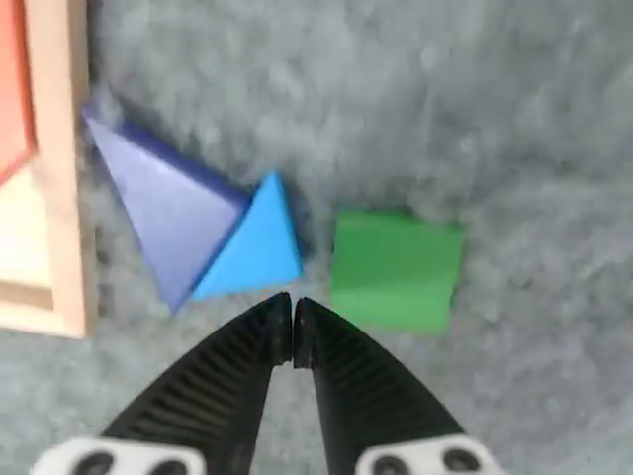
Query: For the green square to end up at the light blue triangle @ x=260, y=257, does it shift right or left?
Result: left
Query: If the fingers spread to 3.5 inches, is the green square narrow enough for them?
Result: yes
